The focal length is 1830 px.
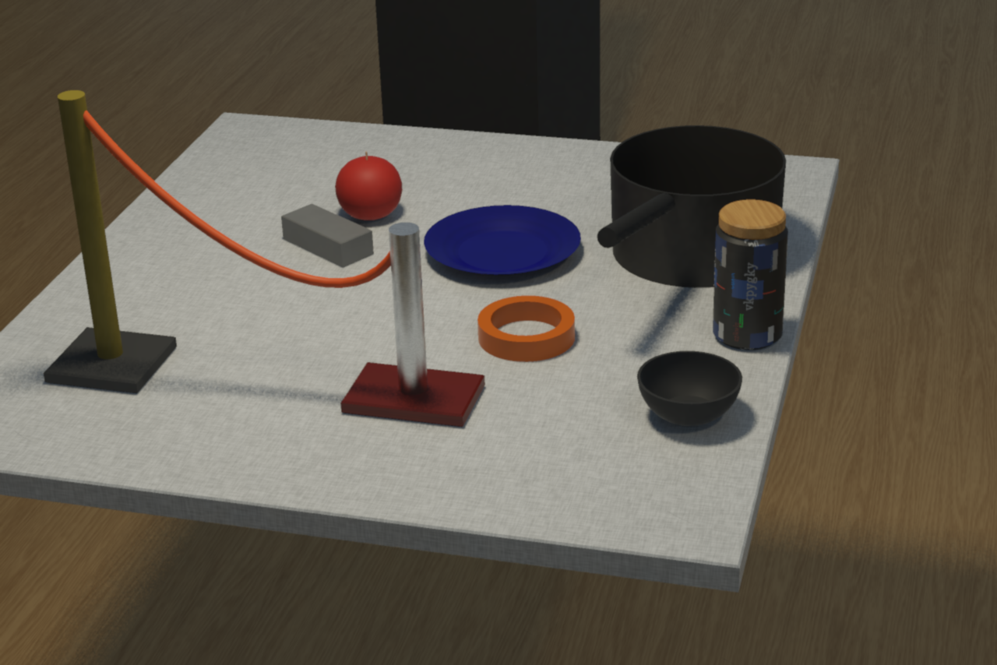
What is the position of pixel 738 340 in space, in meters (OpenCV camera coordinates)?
(0.252, 0.009, 1.917)

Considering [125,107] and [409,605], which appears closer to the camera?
[409,605]

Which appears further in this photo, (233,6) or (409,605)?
(233,6)

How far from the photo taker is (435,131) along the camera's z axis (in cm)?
247.1

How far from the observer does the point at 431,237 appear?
2146mm

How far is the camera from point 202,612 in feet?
9.88

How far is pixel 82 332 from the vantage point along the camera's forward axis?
197.1 centimetres

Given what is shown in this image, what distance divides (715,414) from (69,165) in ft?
2.24

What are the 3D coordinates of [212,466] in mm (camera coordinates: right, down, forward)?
(-276, 129, 1759)

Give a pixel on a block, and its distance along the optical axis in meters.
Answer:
[327, 235], 2.125 meters

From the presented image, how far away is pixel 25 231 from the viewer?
4.31 meters

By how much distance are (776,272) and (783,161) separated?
0.771 ft

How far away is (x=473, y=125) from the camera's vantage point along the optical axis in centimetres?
365.1

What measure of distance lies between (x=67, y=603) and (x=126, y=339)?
121.6cm

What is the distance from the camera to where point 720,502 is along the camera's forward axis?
1.68m

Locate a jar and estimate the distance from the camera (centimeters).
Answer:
(750,274), 187.7 centimeters

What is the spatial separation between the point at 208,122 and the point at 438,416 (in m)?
3.21

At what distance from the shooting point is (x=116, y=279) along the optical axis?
2.11 metres
